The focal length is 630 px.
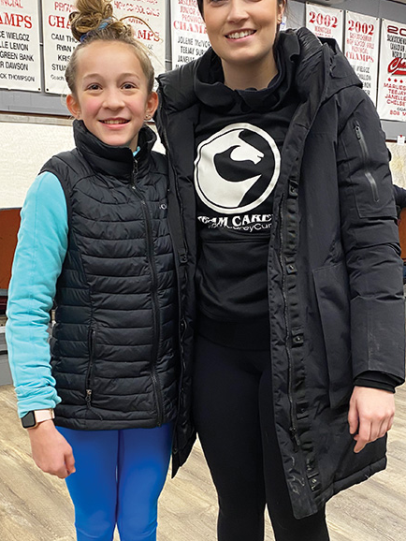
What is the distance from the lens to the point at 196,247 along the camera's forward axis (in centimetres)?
116

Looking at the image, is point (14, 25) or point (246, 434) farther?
point (14, 25)

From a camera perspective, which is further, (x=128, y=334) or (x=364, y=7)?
(x=364, y=7)

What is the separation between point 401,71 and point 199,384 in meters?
8.65

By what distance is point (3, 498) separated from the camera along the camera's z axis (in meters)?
2.20

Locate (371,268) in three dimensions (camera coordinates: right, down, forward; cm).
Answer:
(28, 0, 104)

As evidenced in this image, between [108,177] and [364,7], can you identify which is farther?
[364,7]

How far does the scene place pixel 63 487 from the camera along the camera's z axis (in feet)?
7.52

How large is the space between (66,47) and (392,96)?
478 cm

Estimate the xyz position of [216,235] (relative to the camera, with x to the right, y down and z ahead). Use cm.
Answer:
(2, -6, 113)

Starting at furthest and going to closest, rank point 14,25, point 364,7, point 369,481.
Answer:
point 364,7
point 14,25
point 369,481

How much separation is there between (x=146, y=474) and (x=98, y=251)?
44 centimetres

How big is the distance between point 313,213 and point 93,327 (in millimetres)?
435

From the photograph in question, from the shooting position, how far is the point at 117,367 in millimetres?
1135

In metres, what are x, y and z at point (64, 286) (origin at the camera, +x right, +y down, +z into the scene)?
(-0.25, 0.03, 1.15)

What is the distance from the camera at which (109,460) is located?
1.18 m

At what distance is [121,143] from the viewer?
3.77 ft

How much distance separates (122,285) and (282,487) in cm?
47

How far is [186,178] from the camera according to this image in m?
1.15

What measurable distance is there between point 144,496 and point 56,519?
3.34ft

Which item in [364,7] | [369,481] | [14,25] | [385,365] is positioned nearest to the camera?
[385,365]

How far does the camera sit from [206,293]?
1.14m

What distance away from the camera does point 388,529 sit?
200cm
